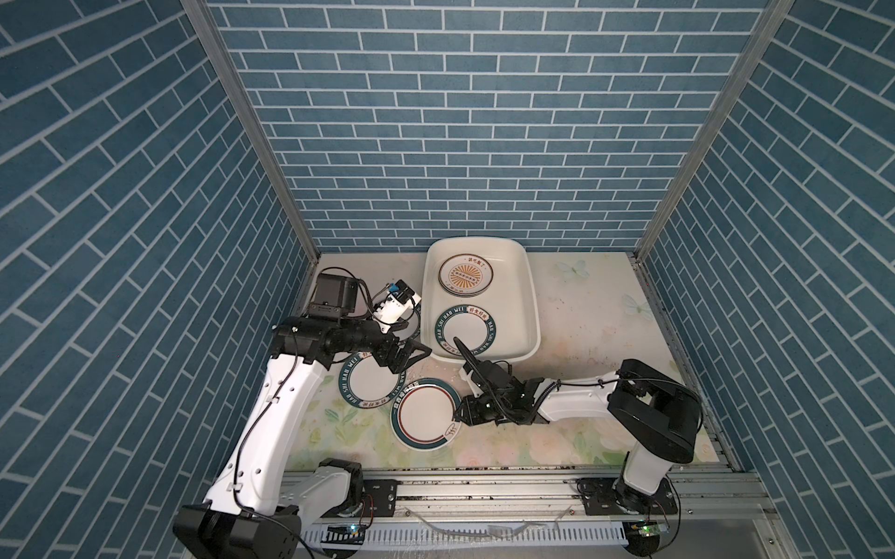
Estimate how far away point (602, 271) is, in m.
1.212
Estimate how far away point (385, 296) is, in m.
0.596
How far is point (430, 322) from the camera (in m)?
1.019
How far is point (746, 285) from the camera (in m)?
0.815
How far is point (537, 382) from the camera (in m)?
0.673
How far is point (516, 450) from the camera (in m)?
0.818
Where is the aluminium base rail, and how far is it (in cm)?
(706, 494), 77.2 cm
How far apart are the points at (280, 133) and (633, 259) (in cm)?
121.4
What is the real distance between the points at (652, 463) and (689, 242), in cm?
71.0
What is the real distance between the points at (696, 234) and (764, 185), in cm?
24.2
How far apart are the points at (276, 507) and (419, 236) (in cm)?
92.2
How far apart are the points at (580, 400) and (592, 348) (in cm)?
48.2
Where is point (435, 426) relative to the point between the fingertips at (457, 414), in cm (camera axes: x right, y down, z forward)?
-5.4, 2.4, -1.9
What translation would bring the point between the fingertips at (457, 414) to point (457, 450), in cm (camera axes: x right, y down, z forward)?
0.1, 6.9, -4.7
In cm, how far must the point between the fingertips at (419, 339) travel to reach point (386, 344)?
10.5
